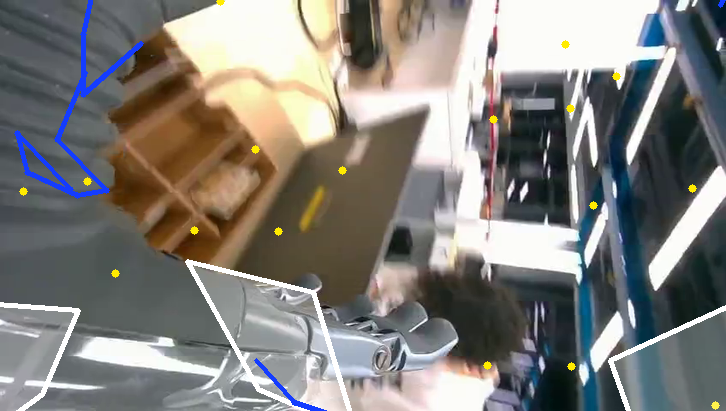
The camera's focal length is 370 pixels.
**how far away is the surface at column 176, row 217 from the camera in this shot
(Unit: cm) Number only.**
30.9

